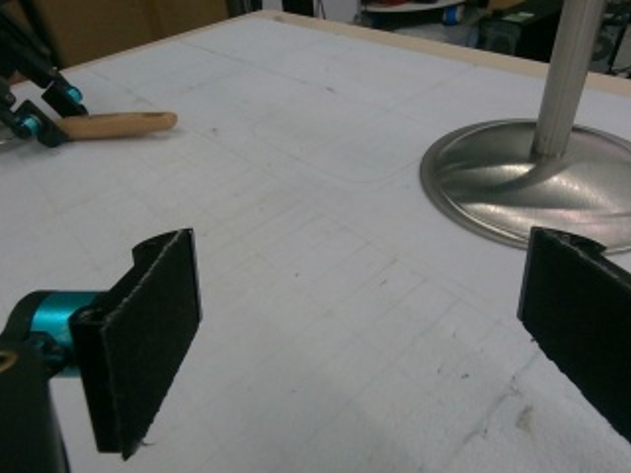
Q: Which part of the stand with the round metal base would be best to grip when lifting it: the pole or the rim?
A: Pole
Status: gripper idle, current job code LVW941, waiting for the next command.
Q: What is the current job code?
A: LVW941
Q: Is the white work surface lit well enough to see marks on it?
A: Yes, the light is bright enough to show faint lines and smudges on the surface.
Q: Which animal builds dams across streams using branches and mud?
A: The beaver
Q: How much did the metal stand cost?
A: I can't tell the price of the stand from a photo.
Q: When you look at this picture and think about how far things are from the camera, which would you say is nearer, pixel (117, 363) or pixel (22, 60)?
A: pixel (117, 363)
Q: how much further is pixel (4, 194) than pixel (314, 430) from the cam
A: ~15.7 cm
